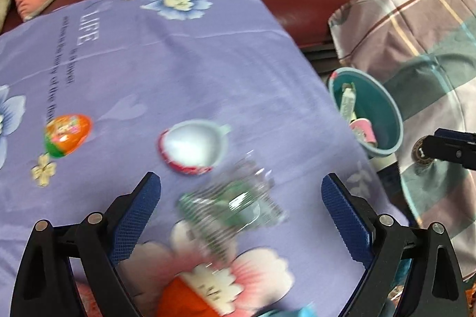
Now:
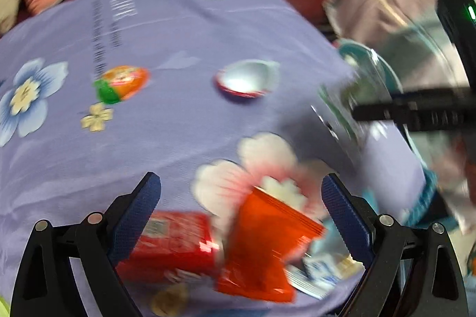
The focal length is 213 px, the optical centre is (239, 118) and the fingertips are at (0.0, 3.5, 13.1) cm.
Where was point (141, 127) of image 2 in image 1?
[78, 190]
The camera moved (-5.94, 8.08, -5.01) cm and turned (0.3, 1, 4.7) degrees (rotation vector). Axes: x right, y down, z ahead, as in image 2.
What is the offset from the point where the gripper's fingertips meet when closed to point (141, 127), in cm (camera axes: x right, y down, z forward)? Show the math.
Same point in image 1: (78, 190)
Lens distortion: too large to triangulate
Depth by eye ≈ 21.6 cm
Right of the camera ≈ -10.8 cm
Down from the camera ≈ 0.9 cm
From the fingertips = (right, down, depth) - fingertips = (-10.8, 0.9, 21.6) - (0.0, 3.5, 13.1) = (-10.8, -2.6, 8.5) cm
Is that point where the fingertips would close? no
